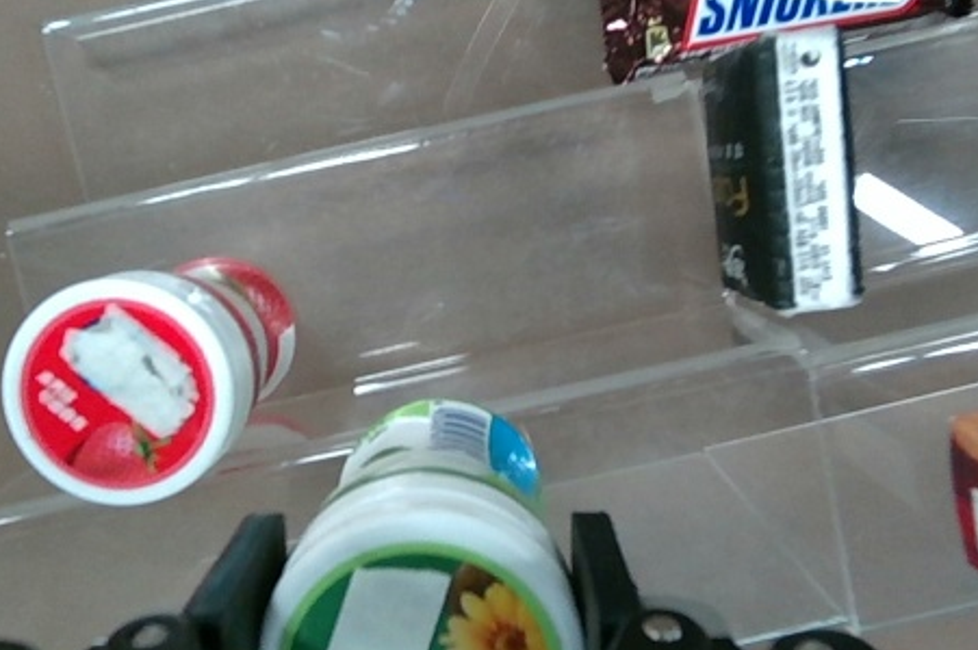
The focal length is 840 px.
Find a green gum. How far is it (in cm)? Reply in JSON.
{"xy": [413, 646], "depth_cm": 13.3}
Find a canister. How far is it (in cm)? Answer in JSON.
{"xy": [131, 384], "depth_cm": 19.2}
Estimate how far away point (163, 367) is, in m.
0.192
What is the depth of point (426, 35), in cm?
35.8
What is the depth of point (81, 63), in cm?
35.7
